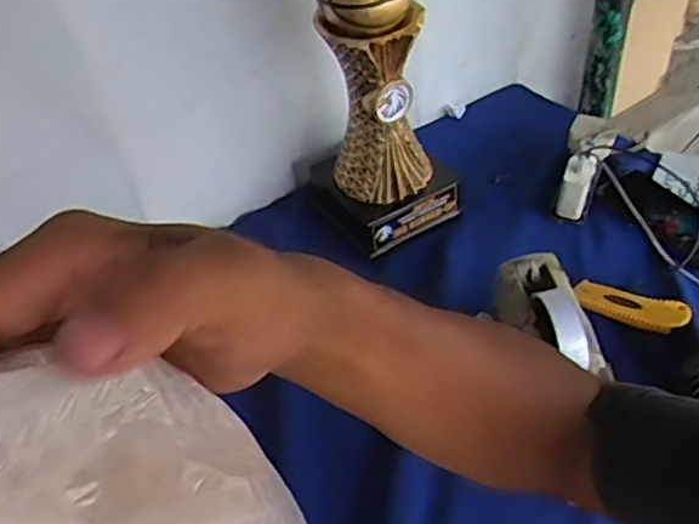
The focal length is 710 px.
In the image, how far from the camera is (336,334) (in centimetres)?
27.4

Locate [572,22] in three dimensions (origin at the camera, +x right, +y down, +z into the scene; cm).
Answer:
(28.0, -30.1, 89.0)

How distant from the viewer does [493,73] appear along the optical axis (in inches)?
40.86

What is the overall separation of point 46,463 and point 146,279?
0.047 m

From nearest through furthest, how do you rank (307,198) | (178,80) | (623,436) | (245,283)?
(245,283), (623,436), (178,80), (307,198)

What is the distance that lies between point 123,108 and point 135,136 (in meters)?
0.034

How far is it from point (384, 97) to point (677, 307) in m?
0.363

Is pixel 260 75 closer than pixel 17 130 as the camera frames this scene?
No

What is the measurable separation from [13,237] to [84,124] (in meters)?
0.138

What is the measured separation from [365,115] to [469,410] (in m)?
0.482

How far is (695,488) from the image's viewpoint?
332 mm

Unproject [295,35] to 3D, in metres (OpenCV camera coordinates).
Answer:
(-0.058, -0.246, 0.781)

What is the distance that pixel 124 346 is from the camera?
174mm

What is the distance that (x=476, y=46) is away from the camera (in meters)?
1.012

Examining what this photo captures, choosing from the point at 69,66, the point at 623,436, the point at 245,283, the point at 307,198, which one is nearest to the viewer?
the point at 245,283

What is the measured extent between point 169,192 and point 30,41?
0.221 meters

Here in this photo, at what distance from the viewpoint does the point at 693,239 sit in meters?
0.778

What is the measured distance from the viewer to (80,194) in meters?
0.757

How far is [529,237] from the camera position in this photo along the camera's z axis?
81.9cm

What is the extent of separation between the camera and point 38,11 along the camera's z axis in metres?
0.639

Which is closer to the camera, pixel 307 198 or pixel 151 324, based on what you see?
pixel 151 324

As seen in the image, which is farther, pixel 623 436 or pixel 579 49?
pixel 579 49

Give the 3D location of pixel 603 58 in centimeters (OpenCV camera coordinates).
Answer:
(32.8, -26.2, 91.1)
